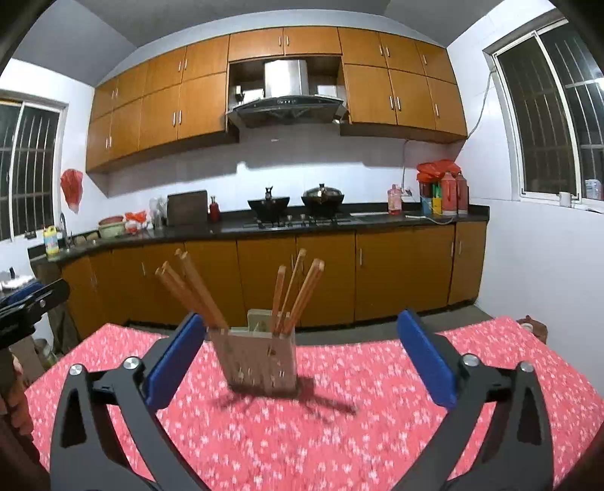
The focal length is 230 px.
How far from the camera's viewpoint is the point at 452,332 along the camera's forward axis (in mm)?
461

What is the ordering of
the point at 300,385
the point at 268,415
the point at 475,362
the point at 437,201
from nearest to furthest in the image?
the point at 475,362
the point at 268,415
the point at 300,385
the point at 437,201

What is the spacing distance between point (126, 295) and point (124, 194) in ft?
3.614

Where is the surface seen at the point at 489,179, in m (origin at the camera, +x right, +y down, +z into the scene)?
(1.489, -0.524, 1.348)

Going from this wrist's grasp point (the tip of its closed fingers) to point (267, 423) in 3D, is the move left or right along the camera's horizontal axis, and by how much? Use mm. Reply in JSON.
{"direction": "left", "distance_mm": 53}

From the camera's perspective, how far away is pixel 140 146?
1.466 metres

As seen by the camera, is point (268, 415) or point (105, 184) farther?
point (105, 184)

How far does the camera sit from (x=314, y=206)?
1.650 m

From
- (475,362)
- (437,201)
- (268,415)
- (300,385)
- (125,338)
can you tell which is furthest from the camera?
(437,201)

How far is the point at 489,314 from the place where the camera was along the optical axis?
4.574ft

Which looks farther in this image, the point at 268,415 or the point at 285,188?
the point at 285,188

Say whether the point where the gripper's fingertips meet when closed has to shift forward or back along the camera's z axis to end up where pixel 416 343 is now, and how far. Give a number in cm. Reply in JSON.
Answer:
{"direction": "back", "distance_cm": 4.1}

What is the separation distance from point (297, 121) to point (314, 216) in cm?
83.5

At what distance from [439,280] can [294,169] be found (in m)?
1.472

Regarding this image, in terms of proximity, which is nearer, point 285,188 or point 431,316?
point 431,316

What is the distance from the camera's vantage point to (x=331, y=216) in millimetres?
1687

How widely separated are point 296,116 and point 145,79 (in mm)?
1471

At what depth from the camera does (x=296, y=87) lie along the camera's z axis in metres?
1.479

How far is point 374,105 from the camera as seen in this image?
1454mm

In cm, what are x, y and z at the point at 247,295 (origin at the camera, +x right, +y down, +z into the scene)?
(-36.0, 33.5, 150.5)

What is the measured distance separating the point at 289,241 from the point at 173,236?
0.798 m

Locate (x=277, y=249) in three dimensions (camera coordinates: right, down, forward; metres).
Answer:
(-0.152, 0.026, 1.446)

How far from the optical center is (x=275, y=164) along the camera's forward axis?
1.883m

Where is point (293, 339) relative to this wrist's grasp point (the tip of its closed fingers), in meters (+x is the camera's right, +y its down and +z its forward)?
(-0.013, 0.105, 0.202)

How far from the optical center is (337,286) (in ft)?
4.955

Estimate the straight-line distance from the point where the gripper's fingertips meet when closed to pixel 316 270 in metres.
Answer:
0.123

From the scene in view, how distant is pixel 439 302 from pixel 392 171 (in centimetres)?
119.1
